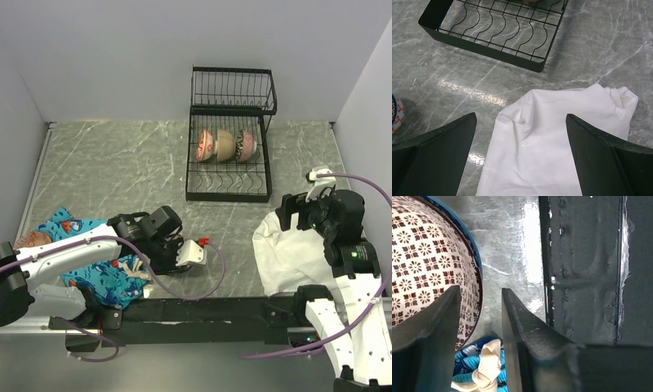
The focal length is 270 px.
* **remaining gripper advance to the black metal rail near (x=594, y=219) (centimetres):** 8.7
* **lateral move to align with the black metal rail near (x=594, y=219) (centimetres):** 9.0 to the right
